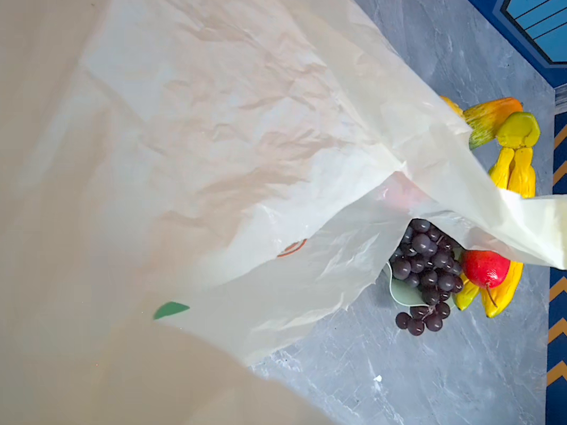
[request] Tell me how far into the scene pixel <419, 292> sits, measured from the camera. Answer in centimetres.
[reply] 38.3cm
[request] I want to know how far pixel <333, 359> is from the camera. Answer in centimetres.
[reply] 39.3cm
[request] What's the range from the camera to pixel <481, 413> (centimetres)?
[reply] 52.4cm
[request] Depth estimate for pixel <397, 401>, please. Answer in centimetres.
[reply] 43.5cm
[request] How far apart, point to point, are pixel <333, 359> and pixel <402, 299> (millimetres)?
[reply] 101mm
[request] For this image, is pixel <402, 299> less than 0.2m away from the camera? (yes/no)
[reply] no
